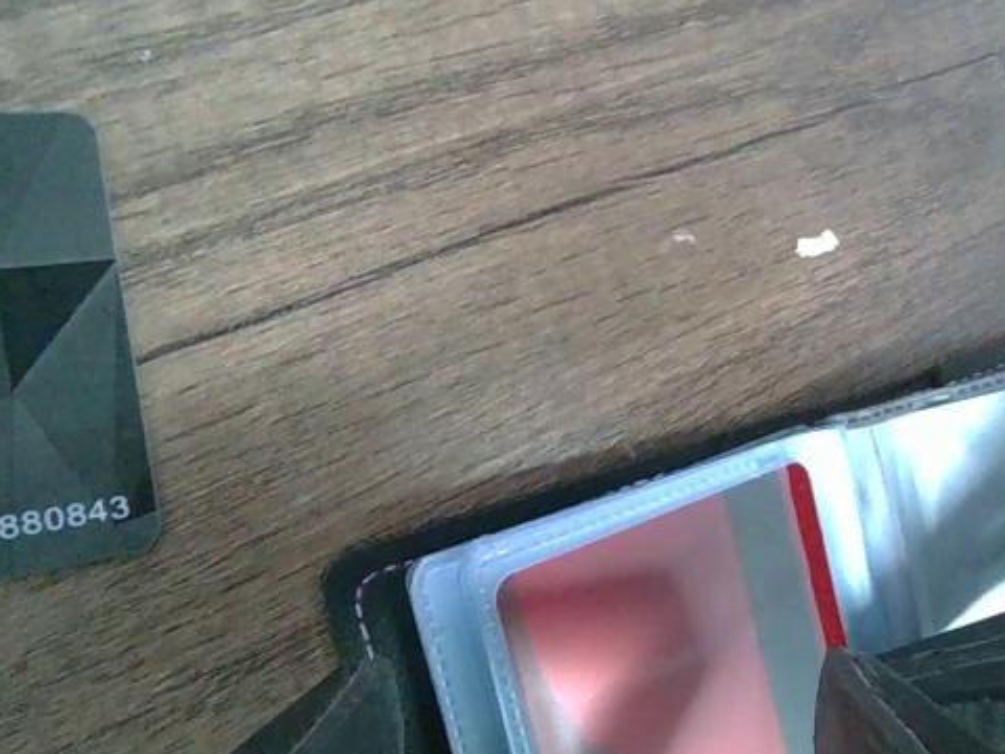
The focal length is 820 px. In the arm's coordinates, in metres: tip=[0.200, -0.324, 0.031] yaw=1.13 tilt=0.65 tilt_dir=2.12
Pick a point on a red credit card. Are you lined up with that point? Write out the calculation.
Red credit card: at (668, 641)
Spot straight below the gripper: (572, 683)
Gap right in the picture: about 0.014 m
Gap up in the picture: about 0.004 m
Picture right, in the arm's axes = (cos(yaw), sin(yaw)) = (cos(1.13), sin(1.13)) = (0.427, 0.904)
Picture up, in the arm's axes = (-sin(yaw), cos(yaw)) = (-0.904, 0.427)
Move = gap right * picture right + gap up * picture up = 0.014 * (0.427, 0.904) + 0.004 * (-0.904, 0.427) = (0.002, 0.014) m
Goal = tip + move = (0.200, -0.324) + (0.002, 0.014) = (0.202, -0.310) m
Length of the move = sqrt(0.002^2 + 0.014^2) = 0.014 m
Lined up (within 0.02 m)? 0.014 < 0.02, so yes
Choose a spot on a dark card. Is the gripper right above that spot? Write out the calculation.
Dark card: at (40, 484)
Spot straight below the gripper: (572, 683)
Gap right in the picture: about -0.062 m
Gap up in the picture: about 0.027 m
Picture right, in the arm's axes = (cos(yaw), sin(yaw)) = (cos(1.13), sin(1.13)) = (0.427, 0.904)
Picture up, in the arm's axes = (-sin(yaw), cos(yaw)) = (-0.904, 0.427)
Move = gap right * picture right + gap up * picture up = -0.062 * (0.427, 0.904) + 0.027 * (-0.904, 0.427) = (-0.051, -0.045) m
Goal = tip + move = (0.200, -0.324) + (-0.051, -0.045) = (0.149, -0.369) m
Length of the move = sqrt((-0.051)^2 + (-0.045)^2) = 0.068 m
Lined up (within 0.02 m)? 0.068 >= 0.02, so no
